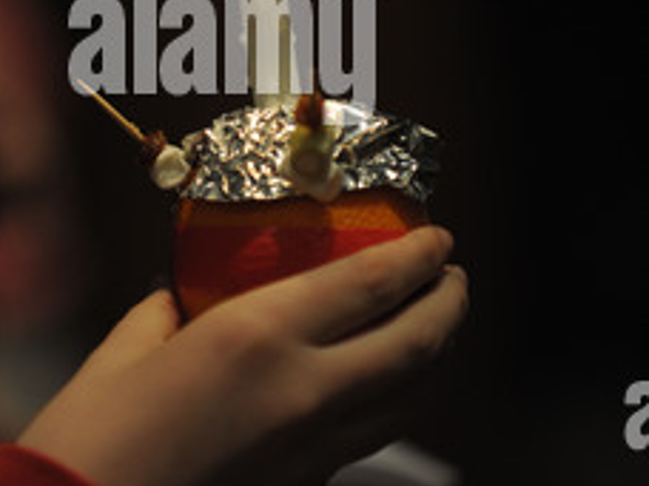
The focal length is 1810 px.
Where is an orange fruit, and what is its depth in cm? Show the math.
Pixel: (277, 240)
Endpoints: (175, 265), (422, 206)
Span in pixels = √((422 - 175)² + (265 - 206)²) = 254 px
Physical span ≈ 7.1 cm
Depth = focal length · physical span / span in pixels = 1810 · 7.1 / 254 = 50.6 cm
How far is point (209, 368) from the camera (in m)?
0.485
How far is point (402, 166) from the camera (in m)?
0.520
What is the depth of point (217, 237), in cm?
50.9
